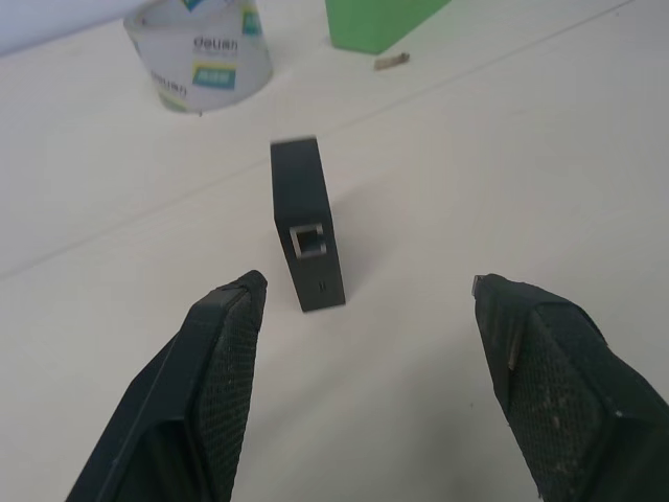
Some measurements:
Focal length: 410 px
the depth at the surface at (558,393)? Tell me briefly.
0.065m, roughly.
the surface at (127,24) or the surface at (225,449) nearer to camera
Tell me briefly.
The surface at (225,449), I think.
Which is at a greater distance from the camera, the surface at (422,51) or the surface at (330,288)? Answer in a sentence.
The surface at (422,51) is farther.
